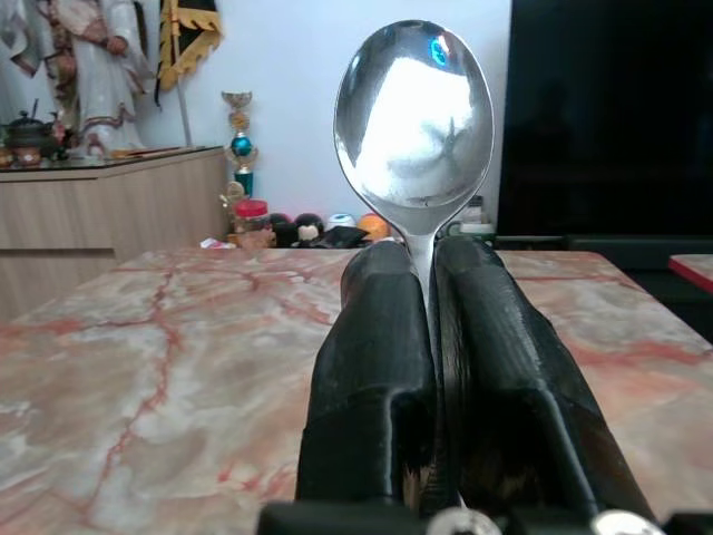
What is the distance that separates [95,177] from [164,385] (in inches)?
24.65

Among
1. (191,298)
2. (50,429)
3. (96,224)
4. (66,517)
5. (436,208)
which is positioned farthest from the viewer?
(96,224)

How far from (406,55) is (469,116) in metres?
0.022

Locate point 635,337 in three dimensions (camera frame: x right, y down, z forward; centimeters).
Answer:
(31.8, 8.3, 50.0)

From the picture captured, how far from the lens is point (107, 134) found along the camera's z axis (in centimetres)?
115.8

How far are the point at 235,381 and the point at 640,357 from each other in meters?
0.417

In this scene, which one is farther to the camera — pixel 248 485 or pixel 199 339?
pixel 199 339

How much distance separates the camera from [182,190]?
1.172m

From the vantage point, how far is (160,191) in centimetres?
108.1

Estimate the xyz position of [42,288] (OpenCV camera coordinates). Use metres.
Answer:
(-0.707, 0.054, 1.000)

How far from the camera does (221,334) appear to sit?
0.539 metres

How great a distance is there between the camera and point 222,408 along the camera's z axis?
399 mm

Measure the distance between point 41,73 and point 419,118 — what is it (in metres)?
1.465

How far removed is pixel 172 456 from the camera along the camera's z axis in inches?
13.56

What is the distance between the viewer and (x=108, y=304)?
64.6cm

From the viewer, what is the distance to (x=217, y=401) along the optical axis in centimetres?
41.1

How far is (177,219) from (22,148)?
0.351 metres

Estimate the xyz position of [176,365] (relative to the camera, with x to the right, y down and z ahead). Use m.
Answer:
(-0.191, 0.108, 0.476)

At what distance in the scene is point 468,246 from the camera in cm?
9.4

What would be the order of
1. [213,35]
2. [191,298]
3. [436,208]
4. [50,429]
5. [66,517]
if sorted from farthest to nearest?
[213,35]
[191,298]
[50,429]
[66,517]
[436,208]

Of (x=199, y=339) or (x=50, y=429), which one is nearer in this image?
(x=50, y=429)

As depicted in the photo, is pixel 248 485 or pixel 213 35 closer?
pixel 248 485

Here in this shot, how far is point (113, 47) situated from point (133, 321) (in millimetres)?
910
